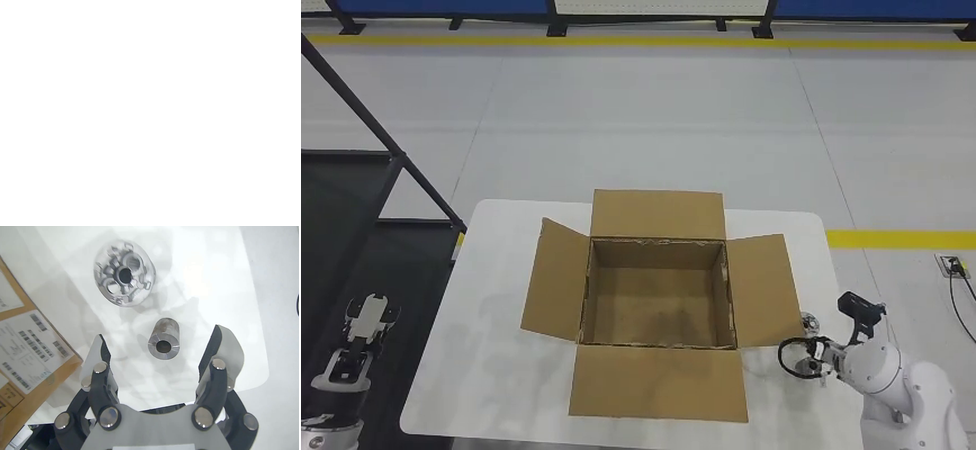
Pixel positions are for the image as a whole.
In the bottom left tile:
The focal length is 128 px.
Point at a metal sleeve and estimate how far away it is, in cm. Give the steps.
Location: (166, 334)
Endpoints: (149, 339), (179, 339)
Size in the image = 179 - 149 = 30 px
Actual size ≈ 3.5 cm
Distance from the camera = focal length * actual size / size in the image = 128 * 3.5 / 30 = 14.9 cm
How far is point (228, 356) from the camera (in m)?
0.080
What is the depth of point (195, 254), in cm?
15.1
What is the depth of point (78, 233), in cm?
15.8
